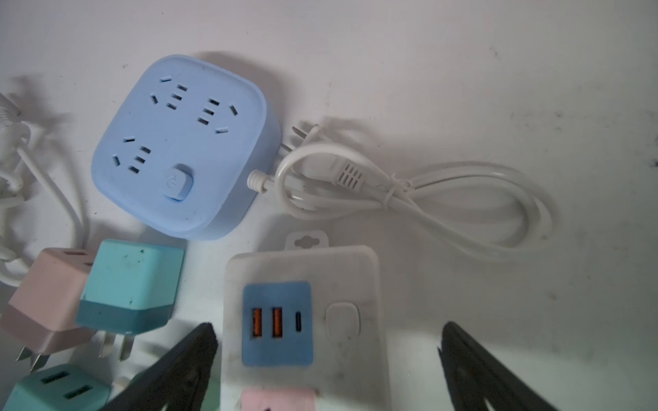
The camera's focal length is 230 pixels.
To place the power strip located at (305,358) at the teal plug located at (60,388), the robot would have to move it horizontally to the left in the image.
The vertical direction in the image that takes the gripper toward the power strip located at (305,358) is down.
